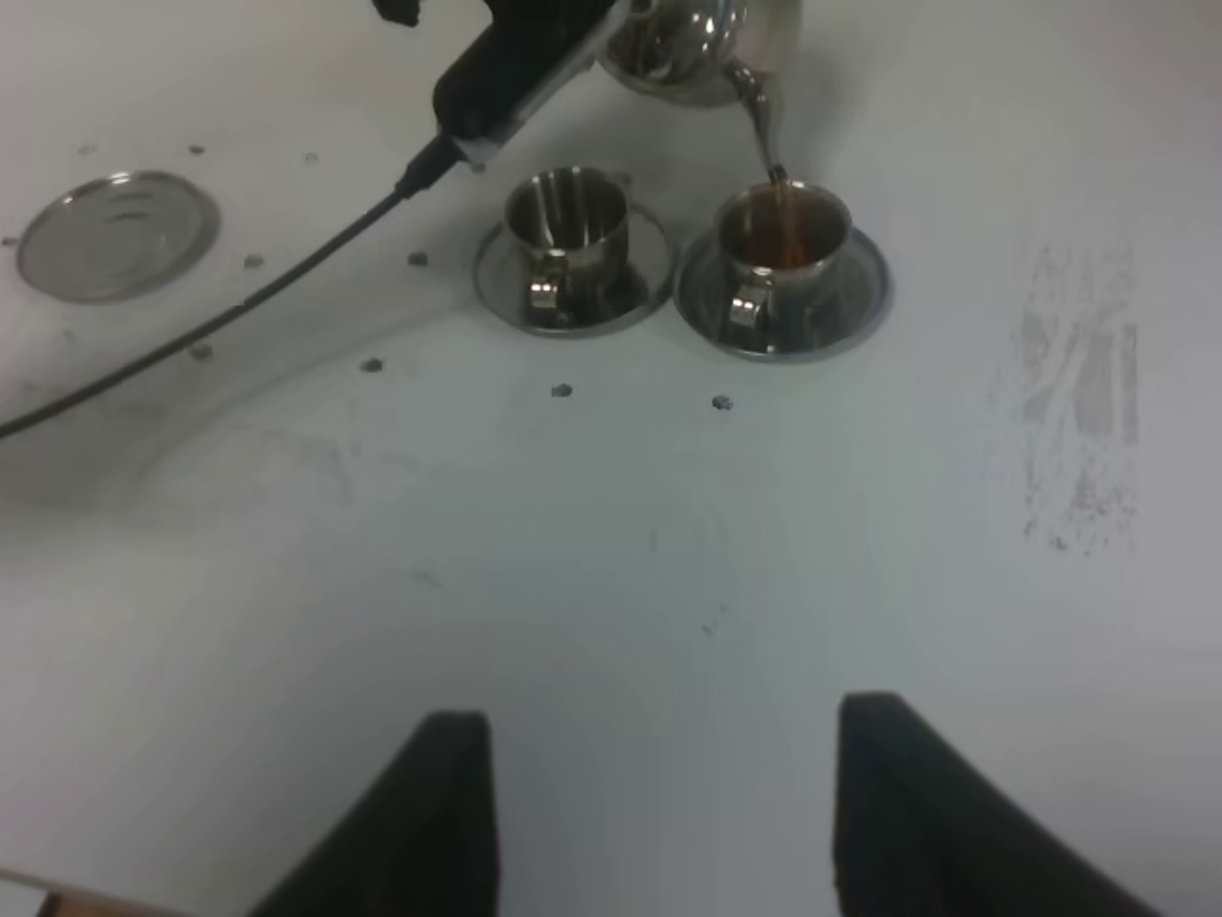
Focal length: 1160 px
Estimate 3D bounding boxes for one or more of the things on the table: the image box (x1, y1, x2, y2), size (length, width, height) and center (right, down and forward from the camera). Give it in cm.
1. metal saucer: [676, 229, 892, 361]; [9.2, 6.7, 1.8]; [7.7, -7.0, 50.8] cm

